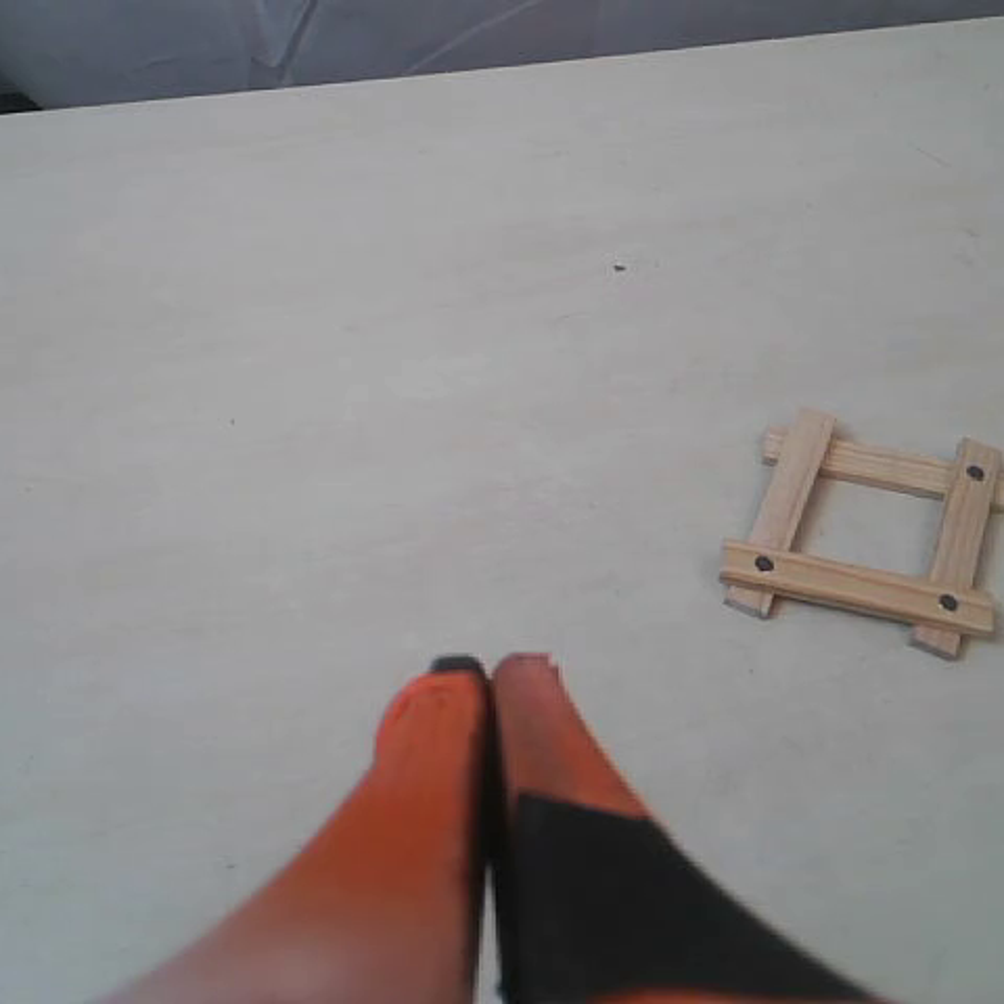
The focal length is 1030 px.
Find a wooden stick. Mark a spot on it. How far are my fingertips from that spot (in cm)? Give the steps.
Where the fingertips would meet: pixel (495, 730), depth ≈ 12.0 cm
Wooden stick: pixel (887, 595), depth ≈ 42.9 cm
Forward = object depth - fingertip depth = 42.9 - 12.0 = 30.9 cm
Right of the fingertips ≈ 16.6 cm
Down from the fingertips ≈ 2.6 cm
Straight-line distance = √(forward² + right² + down²) = √(30.9² + 16.6² + 2.6²) = 35.2 cm
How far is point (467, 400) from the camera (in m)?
0.497
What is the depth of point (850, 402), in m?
0.510
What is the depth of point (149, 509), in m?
0.449
